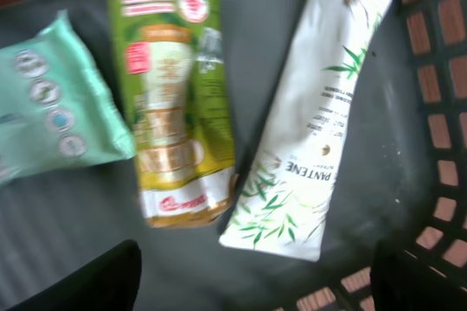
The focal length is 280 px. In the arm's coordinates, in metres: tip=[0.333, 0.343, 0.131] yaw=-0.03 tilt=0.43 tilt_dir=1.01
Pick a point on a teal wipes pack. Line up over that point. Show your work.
Teal wipes pack: pixel (48, 125)
Where the gripper would land: (221, 203)
Offset right in the image ≈ -0.093 m
Offset up in the image ≈ 0.044 m
Image right, in the arm's axes = (cos(yaw), sin(yaw)) = (cos(-0.03), sin(-0.03)) = (1.000, -0.030)
Image up, in the arm's axes = (-sin(yaw), cos(yaw)) = (0.030, 1.000)
Move = offset right * image right + offset up * image up = -0.093 * (1.000, -0.030) + 0.044 * (0.030, 1.000) = (-0.092, 0.047) m
New position = tip + move = (0.333, 0.343) + (-0.092, 0.047) = (0.241, 0.390) m
Distance to move = sqrt((-0.092)^2 + 0.047^2) = 0.103 m
Lined up to begin with (within 0.02 m)? 0.103 >= 0.02, so no
